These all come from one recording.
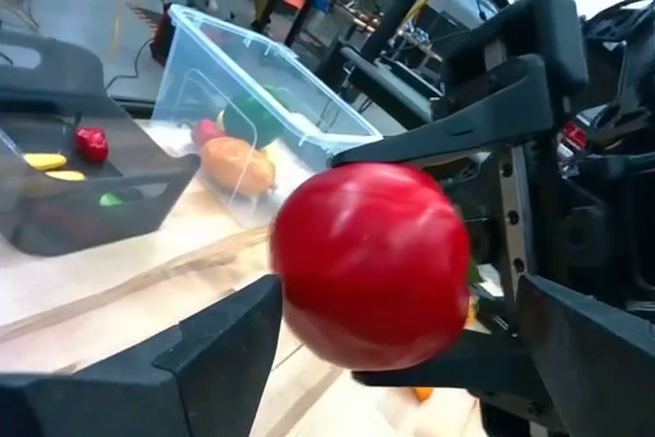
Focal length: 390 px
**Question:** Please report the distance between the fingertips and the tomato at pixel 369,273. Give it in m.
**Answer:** 0.015 m

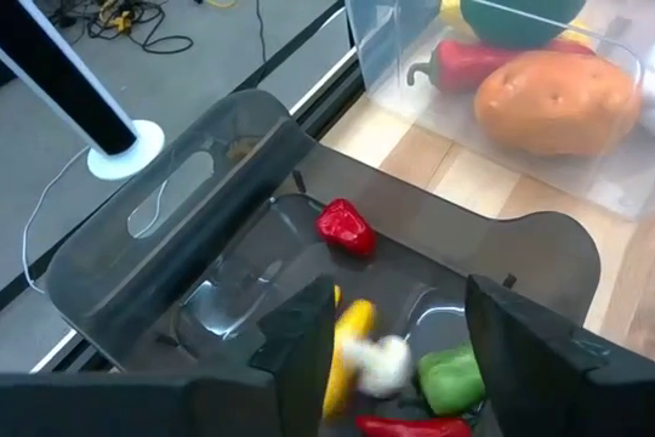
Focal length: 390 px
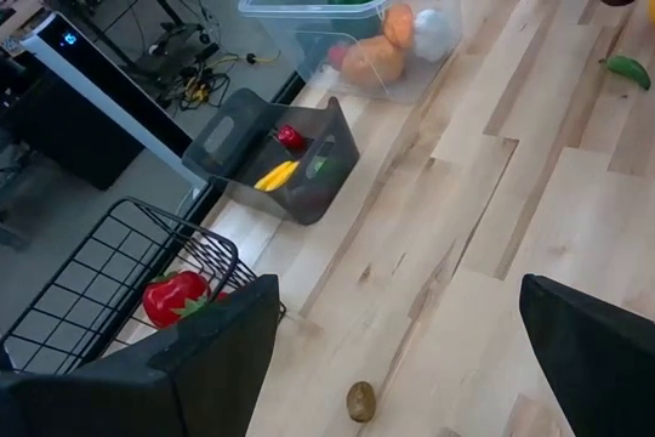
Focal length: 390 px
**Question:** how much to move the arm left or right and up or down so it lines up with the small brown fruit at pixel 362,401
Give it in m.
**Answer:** left by 0.014 m, then down by 0.193 m

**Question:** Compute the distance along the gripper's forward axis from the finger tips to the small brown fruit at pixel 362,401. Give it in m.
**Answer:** 0.156 m

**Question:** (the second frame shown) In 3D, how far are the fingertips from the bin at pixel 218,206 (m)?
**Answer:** 0.160 m

